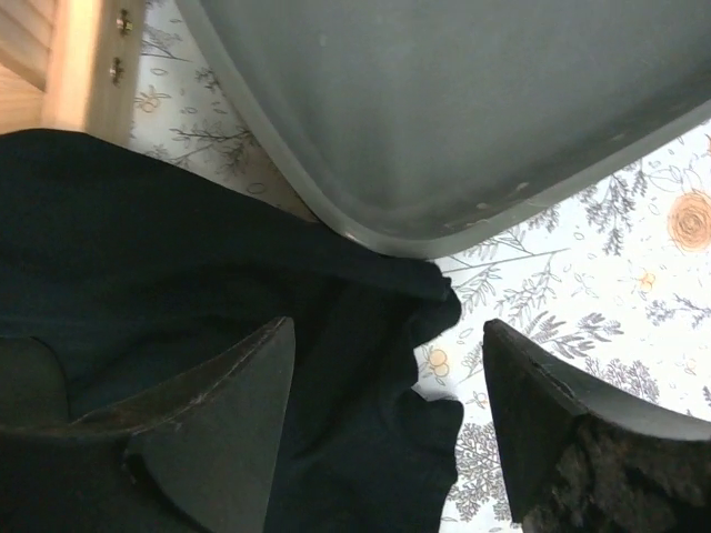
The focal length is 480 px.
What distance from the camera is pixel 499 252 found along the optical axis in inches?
10.90

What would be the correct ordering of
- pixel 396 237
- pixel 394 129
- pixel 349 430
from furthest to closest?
pixel 394 129 → pixel 349 430 → pixel 396 237

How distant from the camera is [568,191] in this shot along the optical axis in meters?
0.213

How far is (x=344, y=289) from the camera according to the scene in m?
0.246

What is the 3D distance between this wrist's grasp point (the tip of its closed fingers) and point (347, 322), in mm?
100

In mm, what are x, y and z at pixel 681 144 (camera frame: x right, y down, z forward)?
(210, -78, 294)

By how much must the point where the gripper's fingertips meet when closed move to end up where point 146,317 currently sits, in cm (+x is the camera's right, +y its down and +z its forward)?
(-9.6, 0.2, 5.6)

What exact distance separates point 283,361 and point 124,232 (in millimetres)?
94

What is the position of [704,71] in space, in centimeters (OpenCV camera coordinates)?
(21.4, -12.0, 27.9)

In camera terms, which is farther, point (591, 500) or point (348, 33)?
point (348, 33)

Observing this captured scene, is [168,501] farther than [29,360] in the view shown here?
No

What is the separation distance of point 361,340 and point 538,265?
11.8 cm

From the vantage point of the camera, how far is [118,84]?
22.1 cm

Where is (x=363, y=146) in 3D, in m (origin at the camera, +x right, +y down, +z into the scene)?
(0.005, -0.065, 0.261)

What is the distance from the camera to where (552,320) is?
0.929ft

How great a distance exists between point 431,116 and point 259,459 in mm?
211

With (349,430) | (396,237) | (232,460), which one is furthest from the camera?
(349,430)

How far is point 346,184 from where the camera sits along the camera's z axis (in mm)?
260

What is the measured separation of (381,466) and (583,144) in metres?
0.211

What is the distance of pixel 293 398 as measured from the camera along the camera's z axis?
239mm

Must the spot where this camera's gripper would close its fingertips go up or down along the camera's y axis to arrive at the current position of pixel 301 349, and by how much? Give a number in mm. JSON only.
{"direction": "down", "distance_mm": 23}

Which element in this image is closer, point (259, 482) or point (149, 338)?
point (259, 482)

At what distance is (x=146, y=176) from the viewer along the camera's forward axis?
19.4 cm

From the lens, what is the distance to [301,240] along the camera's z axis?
202 millimetres

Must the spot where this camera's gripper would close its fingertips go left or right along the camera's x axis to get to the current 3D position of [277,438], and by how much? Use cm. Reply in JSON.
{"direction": "left", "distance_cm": 3.1}

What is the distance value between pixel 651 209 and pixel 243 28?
261mm

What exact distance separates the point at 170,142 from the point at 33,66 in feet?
0.228
